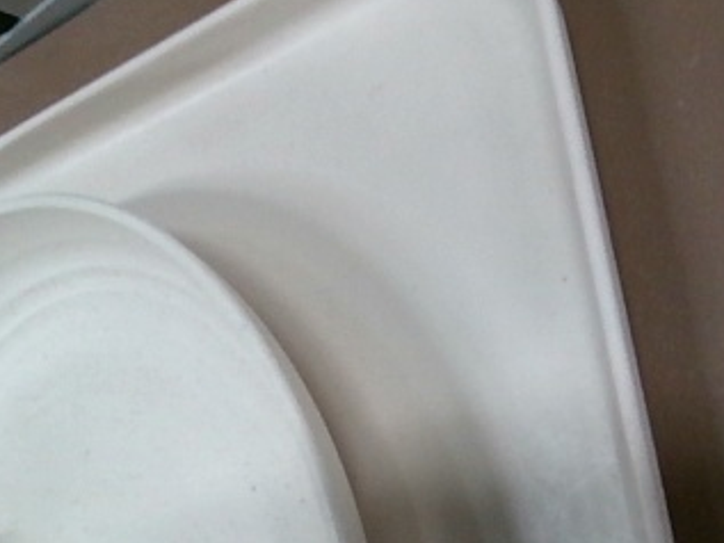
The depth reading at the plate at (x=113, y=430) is 22.3 centimeters.
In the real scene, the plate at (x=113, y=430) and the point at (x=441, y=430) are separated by 9.1 centimeters, point to point.
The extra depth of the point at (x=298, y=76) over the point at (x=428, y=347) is 3.0 centimeters.
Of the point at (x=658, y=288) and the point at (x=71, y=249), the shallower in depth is the point at (x=658, y=288).
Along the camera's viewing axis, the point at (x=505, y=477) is 16.4 centimeters out.
